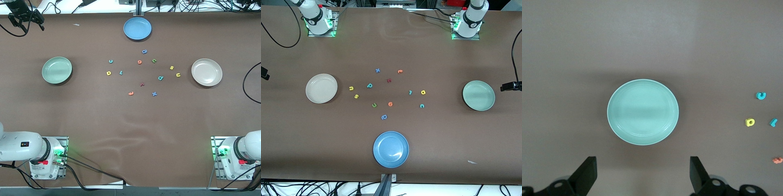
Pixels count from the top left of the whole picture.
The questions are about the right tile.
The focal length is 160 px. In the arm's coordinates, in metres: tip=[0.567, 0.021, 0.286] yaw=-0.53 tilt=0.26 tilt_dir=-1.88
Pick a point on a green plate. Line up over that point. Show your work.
Green plate: pixel (642, 112)
Where the gripper would land: (643, 87)
Offset right in the picture ≈ -0.006 m
Offset up in the picture ≈ -0.075 m
Picture right, in the arm's axes = (cos(yaw), sin(yaw)) = (cos(-0.53), sin(-0.53)) = (0.863, -0.506)
Picture up, in the arm's axes = (-sin(yaw), cos(yaw)) = (0.506, 0.863)
Move = offset right * picture right + offset up * picture up = -0.006 * (0.863, -0.506) + (-0.075) * (0.506, 0.863) = (-0.043, -0.062) m
Goal = tip + move = (0.567, 0.021) + (-0.043, -0.062) = (0.524, -0.041) m
Distance to move = sqrt((-0.043)^2 + (-0.062)^2) = 0.075 m
Lined up before moving (within 0.02 m)? 0.075 >= 0.02, so no
